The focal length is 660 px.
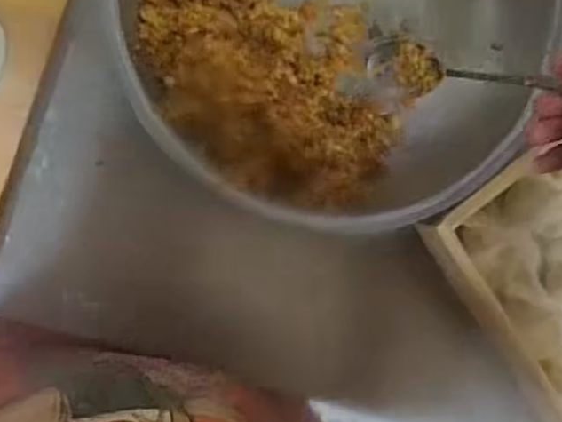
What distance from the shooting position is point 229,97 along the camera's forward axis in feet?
1.360

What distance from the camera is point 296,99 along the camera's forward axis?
1.426 feet

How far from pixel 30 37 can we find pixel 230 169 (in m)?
0.159

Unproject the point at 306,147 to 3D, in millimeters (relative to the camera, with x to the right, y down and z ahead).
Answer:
(16, -42, 429)

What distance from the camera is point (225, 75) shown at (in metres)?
0.416

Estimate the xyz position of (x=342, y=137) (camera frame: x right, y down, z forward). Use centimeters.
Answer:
(4.0, -5.0, 44.4)

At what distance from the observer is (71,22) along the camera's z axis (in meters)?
0.427

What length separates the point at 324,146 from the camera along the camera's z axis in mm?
433

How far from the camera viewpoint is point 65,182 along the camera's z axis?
1.496 feet

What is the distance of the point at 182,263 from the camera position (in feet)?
2.269

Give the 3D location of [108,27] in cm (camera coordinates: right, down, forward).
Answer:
(-10.2, -10.9, 38.1)

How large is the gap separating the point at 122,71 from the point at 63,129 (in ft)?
0.281

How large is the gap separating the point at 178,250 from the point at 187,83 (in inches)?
11.77

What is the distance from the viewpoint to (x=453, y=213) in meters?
0.433

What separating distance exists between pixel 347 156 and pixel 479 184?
8.5 cm

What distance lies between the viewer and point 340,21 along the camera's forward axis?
0.475m
